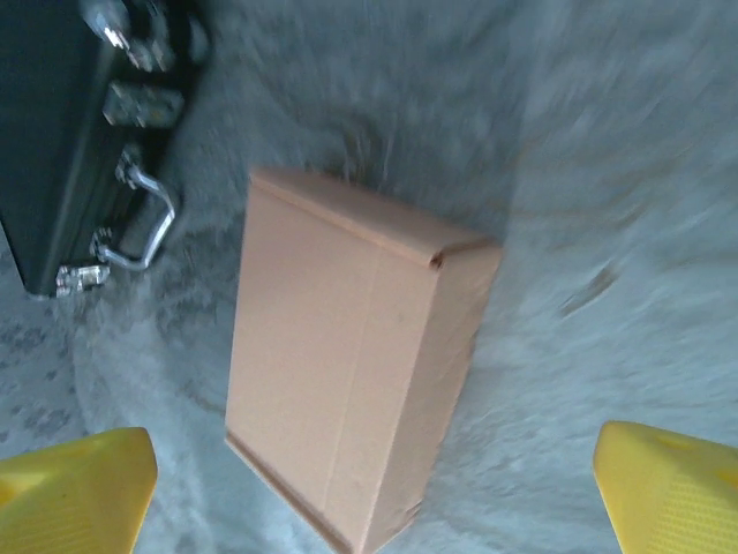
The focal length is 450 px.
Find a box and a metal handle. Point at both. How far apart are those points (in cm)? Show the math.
Box: at (364, 291), depth ≈ 16.2 cm
Metal handle: at (129, 172), depth ≈ 30.0 cm
Offset across the image ≈ 17.6 cm
Depth offset = 30.0 − 16.2 = 13.8 cm
Distance = √(offset across the image² + depth offset²) = √(17.6² + 13.8²) = 22.4 cm
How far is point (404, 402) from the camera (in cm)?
15.9
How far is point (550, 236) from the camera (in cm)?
15.9
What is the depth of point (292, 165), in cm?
24.0
